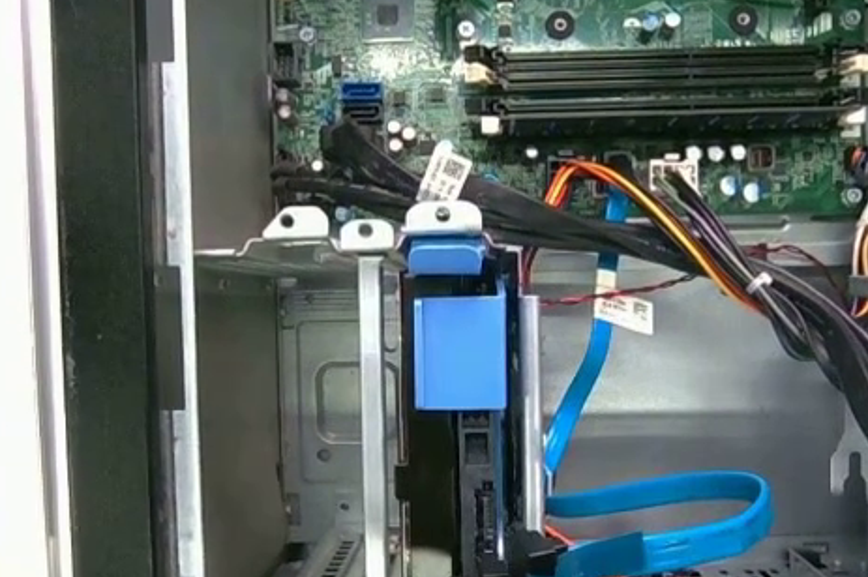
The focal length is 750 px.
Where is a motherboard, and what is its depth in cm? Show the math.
Pixel: (527, 17)
Opposite edges: (274, 42), (865, 42)
Apparent span = 865 - 274 = 591 px
Actual span ≈ 24.3 cm
Distance = focal length · actual span / apparent span = 750 · 24.3 / 591 = 30.8 cm
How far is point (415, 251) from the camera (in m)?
0.167
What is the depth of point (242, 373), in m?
0.270
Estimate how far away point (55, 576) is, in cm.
34.4
